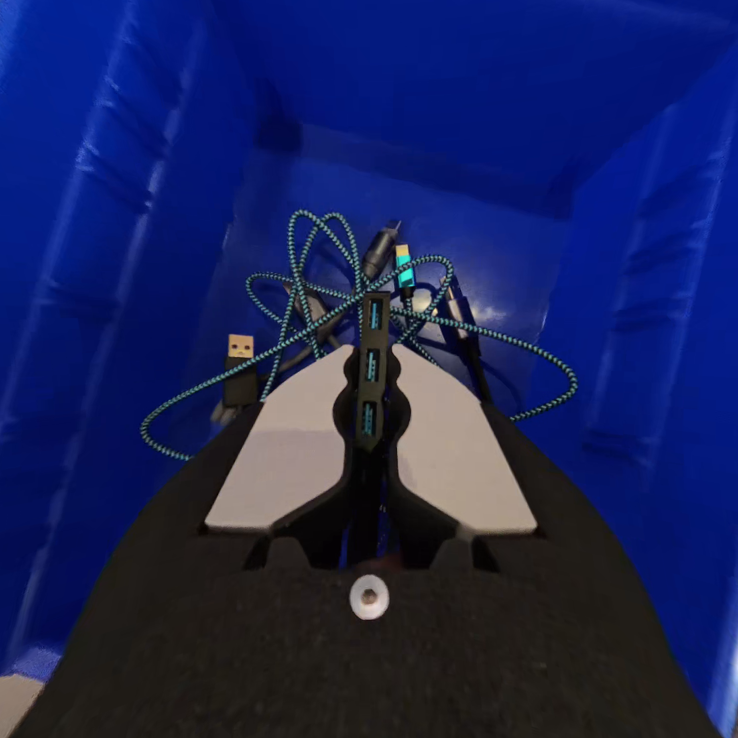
Tell me if point column 227, row 135 is beyond 11 cm from the camera. Reply YES or NO. YES
how far point column 113, row 11 from point column 588, row 528
Measure in cm. ~19.8 cm
How far off is point column 513, row 204 from whoever took this picture, in cm? ~18.0 cm
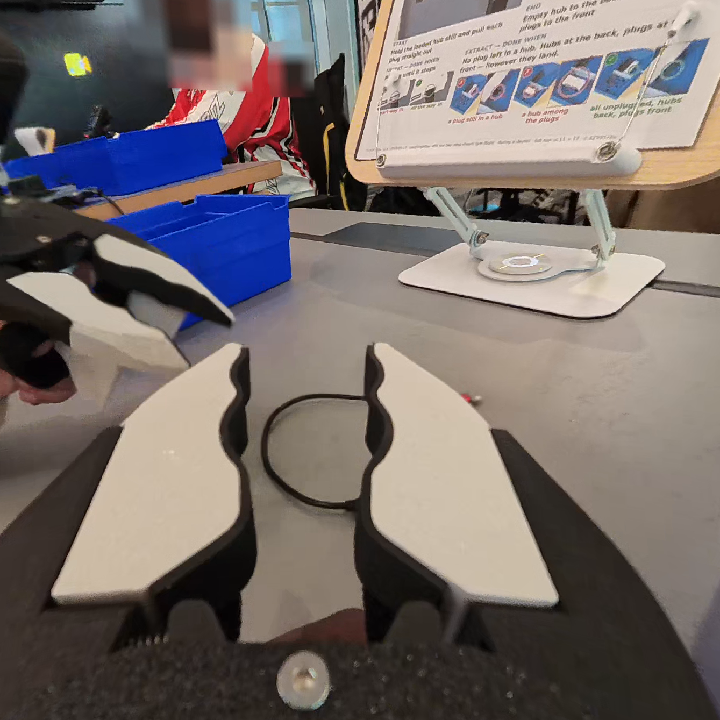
Tell me if point column 441, row 138 is beyond 59 cm from the camera. Reply YES or NO. NO
how far point column 548, row 77 from point column 441, row 138
Measure in cm. ~8.8 cm
How far off is point column 562, row 178 from whoever took this picture, in cm? ~34.4 cm
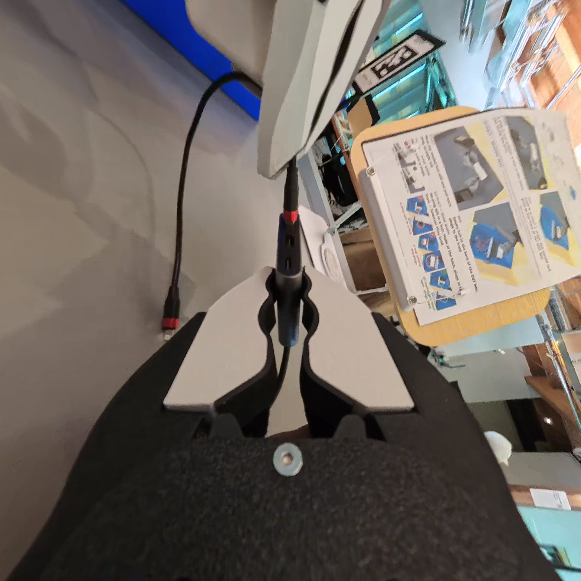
Tell me if point column 359, row 251 is beyond 90 cm from the camera. Reply YES or NO. YES
how far point column 359, row 251 from point column 577, row 34
Measure in cm. ~399.5 cm
How far off is point column 576, row 416 from whoever took this picture, in cm? ~433.3 cm
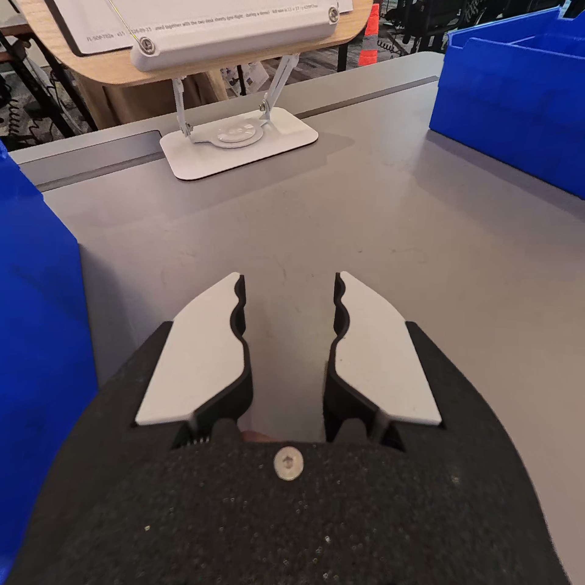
Tell me if point column 228, row 117 is beyond 30 cm from the camera. Reply YES or NO. YES
how far point column 533, row 196 from point column 568, row 229
Measure in cm. ~5.6 cm
How far off is point column 542, row 422 from whoever took this picture, in cm? ~14.9 cm
